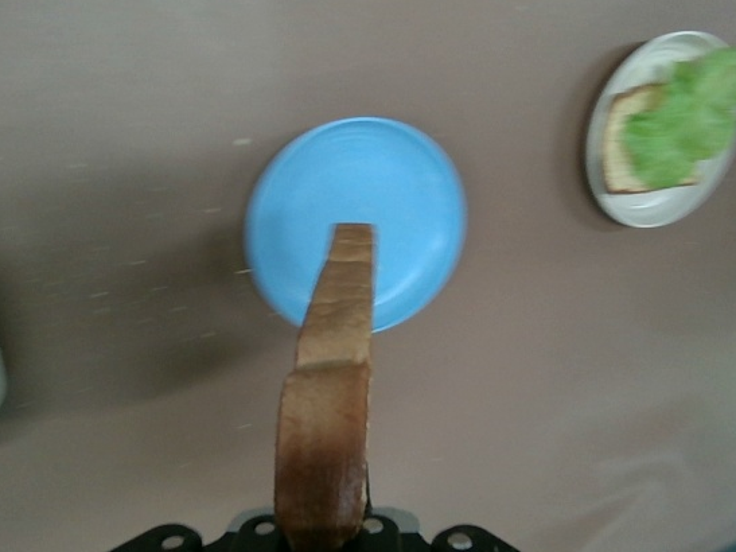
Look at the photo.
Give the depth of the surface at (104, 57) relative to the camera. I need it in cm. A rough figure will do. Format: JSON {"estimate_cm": 38}
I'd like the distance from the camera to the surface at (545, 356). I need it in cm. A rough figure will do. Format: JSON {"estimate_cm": 62}
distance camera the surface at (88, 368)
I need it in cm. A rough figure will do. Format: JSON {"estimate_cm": 44}
